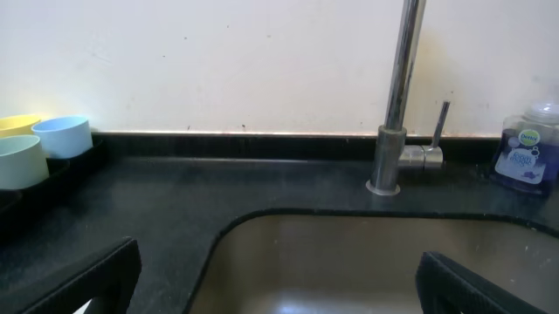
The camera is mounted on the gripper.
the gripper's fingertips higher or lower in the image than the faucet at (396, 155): lower
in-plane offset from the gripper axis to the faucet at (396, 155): right 15.4 centimetres and down 10.1 centimetres
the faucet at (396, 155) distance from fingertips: 33.1 centimetres
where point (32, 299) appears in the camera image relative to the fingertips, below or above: below
